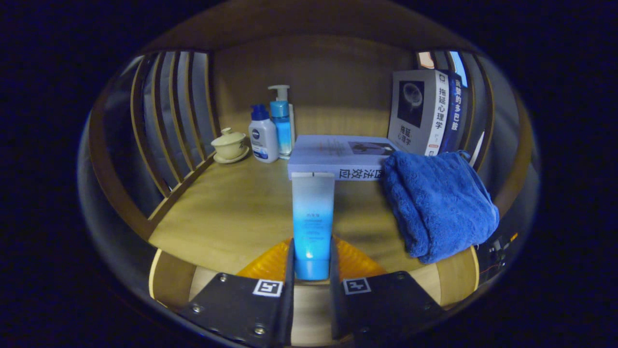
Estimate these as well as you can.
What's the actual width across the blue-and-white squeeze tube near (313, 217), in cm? approximately 3.1 centimetres
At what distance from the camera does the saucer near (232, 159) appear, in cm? approximately 32.3 centimetres
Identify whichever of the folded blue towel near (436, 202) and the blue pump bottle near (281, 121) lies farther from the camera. the blue pump bottle
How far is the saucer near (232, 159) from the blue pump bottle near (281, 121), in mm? approximately 148 millimetres
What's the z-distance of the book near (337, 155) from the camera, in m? approximately 0.283 metres
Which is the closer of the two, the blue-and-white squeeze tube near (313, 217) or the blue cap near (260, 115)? the blue-and-white squeeze tube
